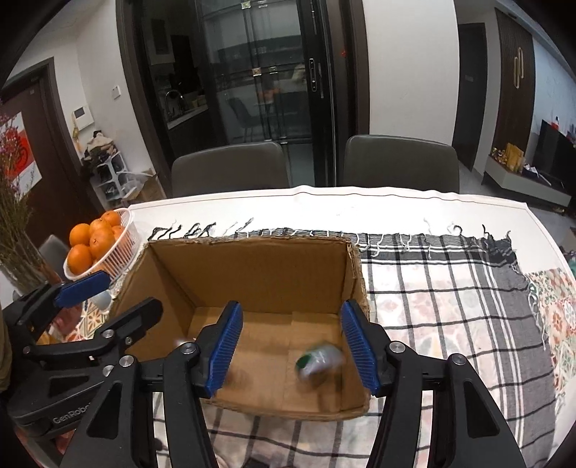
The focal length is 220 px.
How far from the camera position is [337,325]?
0.284m

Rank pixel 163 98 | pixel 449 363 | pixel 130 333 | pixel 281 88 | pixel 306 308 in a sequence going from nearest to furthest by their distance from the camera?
pixel 449 363
pixel 130 333
pixel 306 308
pixel 281 88
pixel 163 98

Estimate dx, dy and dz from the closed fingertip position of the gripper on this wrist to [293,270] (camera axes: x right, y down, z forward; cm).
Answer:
(0.2, -1.3, 10.4)

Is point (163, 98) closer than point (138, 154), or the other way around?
point (138, 154)

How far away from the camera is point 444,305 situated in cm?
28.2

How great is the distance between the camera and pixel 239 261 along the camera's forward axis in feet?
0.760

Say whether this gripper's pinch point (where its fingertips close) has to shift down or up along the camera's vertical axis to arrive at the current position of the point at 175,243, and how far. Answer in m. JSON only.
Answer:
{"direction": "up", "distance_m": 0.041}

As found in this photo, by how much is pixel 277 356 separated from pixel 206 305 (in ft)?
0.444

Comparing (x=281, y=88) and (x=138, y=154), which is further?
(x=138, y=154)

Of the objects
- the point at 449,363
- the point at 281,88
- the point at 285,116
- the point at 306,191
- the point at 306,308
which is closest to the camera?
the point at 449,363

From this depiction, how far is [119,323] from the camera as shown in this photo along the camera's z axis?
90mm

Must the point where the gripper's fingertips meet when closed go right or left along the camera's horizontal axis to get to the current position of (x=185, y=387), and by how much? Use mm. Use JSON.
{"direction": "left", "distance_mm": 35}

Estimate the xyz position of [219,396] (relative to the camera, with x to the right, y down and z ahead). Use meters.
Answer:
(-0.092, 0.191, 0.229)

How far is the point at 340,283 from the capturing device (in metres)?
0.243

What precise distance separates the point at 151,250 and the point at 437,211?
56.6 centimetres

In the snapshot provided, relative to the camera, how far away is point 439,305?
0.928 feet

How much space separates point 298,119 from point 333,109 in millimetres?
235

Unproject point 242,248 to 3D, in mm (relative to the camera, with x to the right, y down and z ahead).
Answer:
(-48, 1, 218)

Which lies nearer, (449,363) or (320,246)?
(449,363)

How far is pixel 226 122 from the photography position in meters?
1.289

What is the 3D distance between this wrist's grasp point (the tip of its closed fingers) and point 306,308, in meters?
0.168

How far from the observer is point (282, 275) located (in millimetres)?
242

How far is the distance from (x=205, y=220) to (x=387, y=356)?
0.516 m

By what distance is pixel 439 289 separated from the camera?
30.3 cm

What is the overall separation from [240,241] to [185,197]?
0.507m

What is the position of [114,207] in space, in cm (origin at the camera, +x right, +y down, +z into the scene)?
(-151.7, -34.7, 144.1)

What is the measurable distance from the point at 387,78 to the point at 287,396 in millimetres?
1392
